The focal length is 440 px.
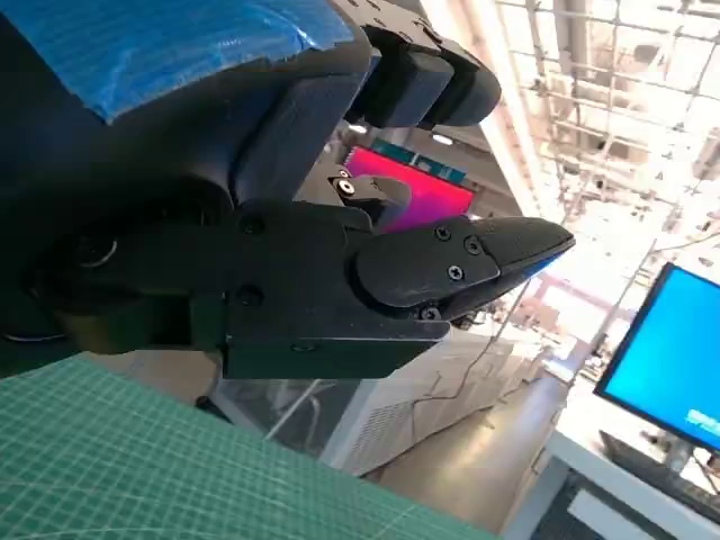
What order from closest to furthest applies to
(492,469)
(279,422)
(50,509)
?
(50,509), (279,422), (492,469)

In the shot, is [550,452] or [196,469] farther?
[550,452]

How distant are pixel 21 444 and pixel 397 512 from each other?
1.056 ft

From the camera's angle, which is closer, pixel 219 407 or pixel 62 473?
pixel 62 473

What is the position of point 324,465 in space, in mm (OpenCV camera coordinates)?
(-34, 195, 445)

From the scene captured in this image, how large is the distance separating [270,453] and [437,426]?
211.3 centimetres

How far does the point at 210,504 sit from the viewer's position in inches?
12.31

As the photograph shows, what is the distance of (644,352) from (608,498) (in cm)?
32.9

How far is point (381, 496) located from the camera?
17.61 inches

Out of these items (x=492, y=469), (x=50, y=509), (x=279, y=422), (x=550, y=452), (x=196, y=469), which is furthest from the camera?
(x=492, y=469)

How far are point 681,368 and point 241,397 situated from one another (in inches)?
54.02

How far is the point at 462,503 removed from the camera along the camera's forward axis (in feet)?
6.299

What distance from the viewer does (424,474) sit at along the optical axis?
2018 mm

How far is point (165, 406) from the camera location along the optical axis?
396mm

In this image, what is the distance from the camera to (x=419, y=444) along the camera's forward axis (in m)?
2.273

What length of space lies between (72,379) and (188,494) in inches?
5.67

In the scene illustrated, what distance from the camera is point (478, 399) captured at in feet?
9.625

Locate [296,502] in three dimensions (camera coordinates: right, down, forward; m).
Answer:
(-0.052, 0.192, 0.367)

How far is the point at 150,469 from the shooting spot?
1.027 ft

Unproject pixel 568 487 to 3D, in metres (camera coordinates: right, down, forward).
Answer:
(0.477, 0.487, 0.992)

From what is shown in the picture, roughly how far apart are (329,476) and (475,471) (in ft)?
6.993

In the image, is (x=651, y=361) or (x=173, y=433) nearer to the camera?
(x=173, y=433)

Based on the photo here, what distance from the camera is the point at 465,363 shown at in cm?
223.2
